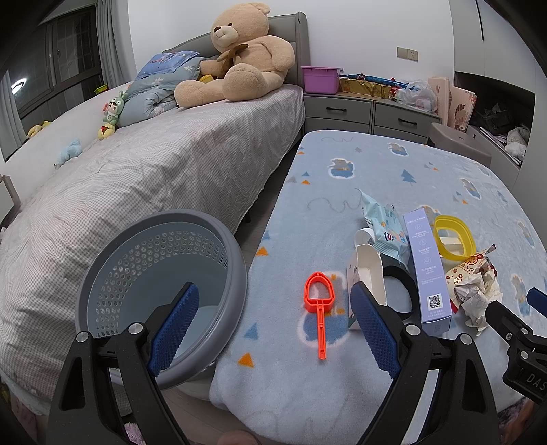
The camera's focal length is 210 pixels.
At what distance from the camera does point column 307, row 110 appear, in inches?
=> Around 47.4 in.
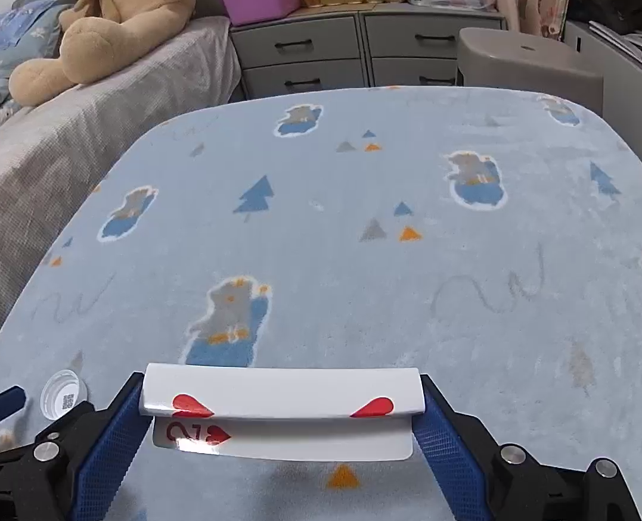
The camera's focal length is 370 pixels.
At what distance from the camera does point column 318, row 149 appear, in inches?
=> Around 14.5 in.
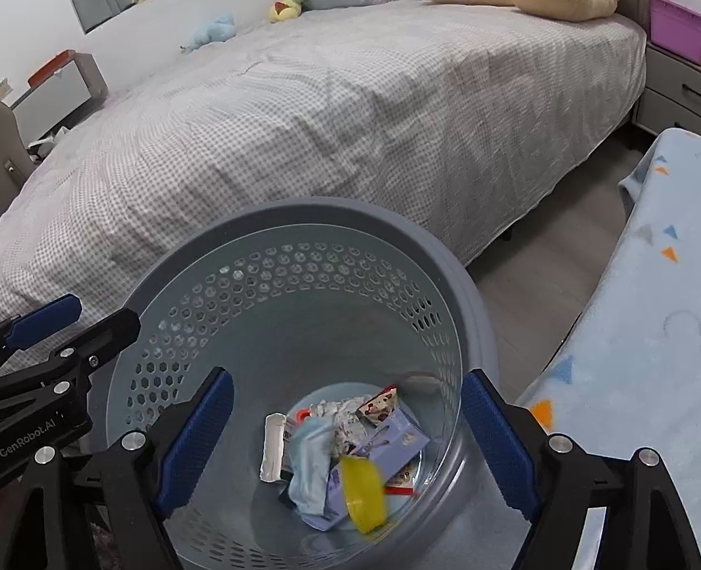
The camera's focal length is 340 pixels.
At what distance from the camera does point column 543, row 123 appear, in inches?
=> Around 20.1 in.
